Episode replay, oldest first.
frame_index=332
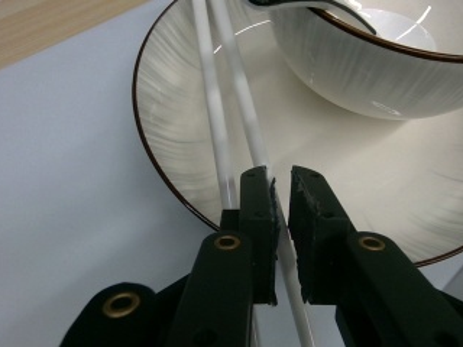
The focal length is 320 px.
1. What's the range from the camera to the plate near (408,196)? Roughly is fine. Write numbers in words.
fourteen centimetres
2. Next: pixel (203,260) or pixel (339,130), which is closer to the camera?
pixel (203,260)
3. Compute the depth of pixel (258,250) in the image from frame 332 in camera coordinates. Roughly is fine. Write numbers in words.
seven centimetres
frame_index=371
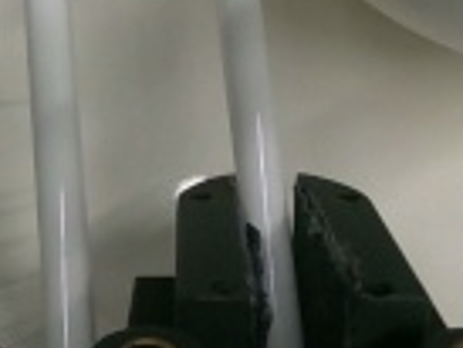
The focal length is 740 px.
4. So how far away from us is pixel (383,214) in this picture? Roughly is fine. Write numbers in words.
thirteen centimetres
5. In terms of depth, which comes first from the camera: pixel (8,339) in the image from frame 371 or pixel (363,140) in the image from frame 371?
pixel (8,339) in the image from frame 371
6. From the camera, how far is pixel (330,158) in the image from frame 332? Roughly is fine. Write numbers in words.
fifteen centimetres
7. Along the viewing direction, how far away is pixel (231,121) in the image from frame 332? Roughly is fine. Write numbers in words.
sixteen centimetres
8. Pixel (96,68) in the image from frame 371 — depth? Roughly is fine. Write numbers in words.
thirteen centimetres
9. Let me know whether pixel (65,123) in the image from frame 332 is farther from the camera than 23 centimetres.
nope
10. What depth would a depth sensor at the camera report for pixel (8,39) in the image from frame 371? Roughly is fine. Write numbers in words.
thirteen centimetres
